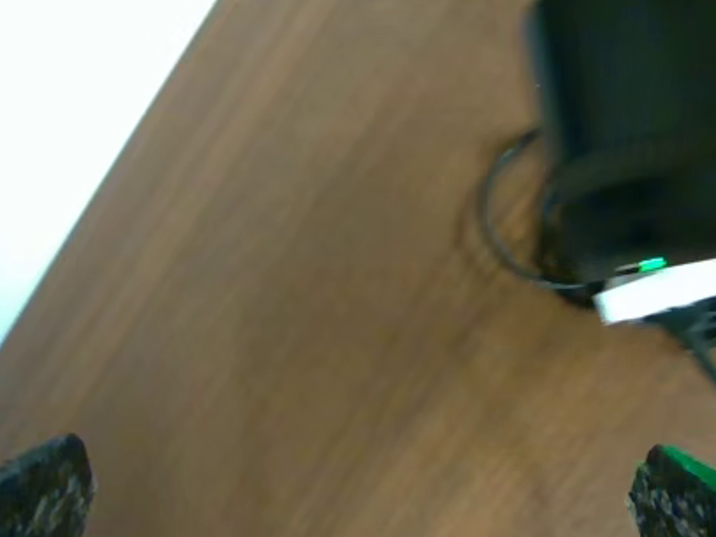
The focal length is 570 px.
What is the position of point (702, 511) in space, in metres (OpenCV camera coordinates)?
(0.049, 0.034, 0.079)

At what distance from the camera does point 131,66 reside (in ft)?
1.860

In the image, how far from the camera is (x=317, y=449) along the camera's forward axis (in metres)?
0.409

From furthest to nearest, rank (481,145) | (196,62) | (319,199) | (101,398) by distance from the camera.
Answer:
(196,62) > (101,398) > (319,199) > (481,145)

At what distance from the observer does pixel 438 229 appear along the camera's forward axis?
0.404 m

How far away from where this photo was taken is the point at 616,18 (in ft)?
0.312

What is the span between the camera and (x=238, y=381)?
458 mm

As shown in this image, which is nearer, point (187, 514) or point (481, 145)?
point (481, 145)

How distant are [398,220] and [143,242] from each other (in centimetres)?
26.9

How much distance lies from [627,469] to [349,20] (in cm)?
40.4

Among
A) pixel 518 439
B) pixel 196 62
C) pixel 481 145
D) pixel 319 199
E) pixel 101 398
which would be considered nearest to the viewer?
pixel 518 439

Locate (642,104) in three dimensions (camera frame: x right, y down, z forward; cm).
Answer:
(4.6, -2.6, 9.1)

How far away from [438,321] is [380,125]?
0.539 ft

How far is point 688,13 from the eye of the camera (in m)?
0.090

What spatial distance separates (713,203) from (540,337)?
10.33 inches

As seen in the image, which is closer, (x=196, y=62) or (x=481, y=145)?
(x=481, y=145)

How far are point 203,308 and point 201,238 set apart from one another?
6.5 centimetres

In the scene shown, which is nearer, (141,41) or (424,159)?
(424,159)

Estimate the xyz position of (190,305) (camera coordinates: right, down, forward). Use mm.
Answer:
(-145, 32, 502)

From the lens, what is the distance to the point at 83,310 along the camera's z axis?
1.877ft

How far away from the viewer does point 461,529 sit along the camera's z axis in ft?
1.142

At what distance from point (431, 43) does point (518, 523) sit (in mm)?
347

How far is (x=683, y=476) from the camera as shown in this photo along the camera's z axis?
0.084m
